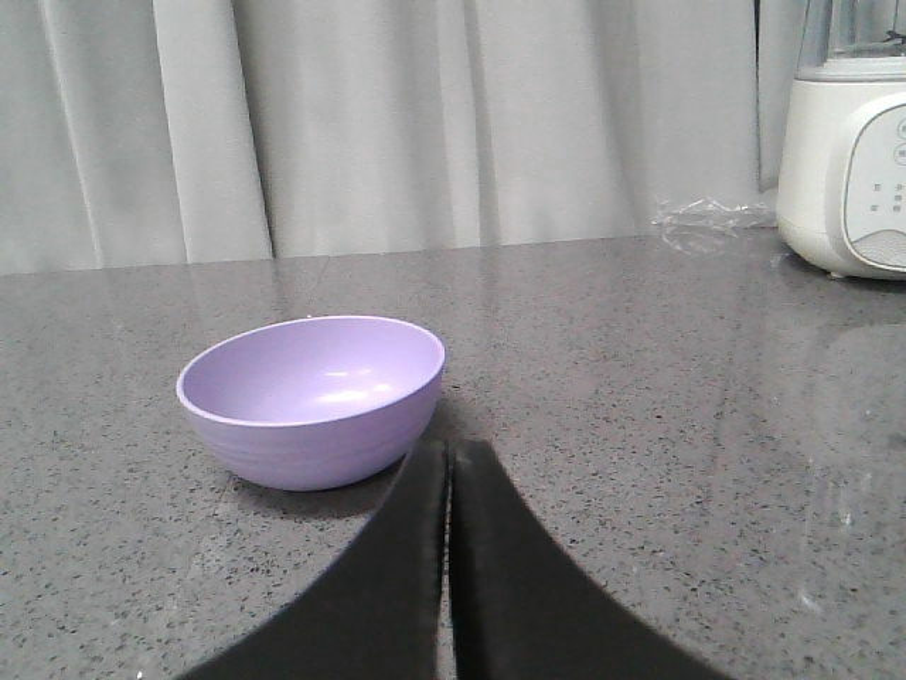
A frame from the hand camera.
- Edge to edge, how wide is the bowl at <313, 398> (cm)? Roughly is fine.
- around 12 cm
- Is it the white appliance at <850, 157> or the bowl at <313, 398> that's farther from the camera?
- the white appliance
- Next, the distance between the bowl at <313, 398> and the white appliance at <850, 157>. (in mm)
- around 447 mm
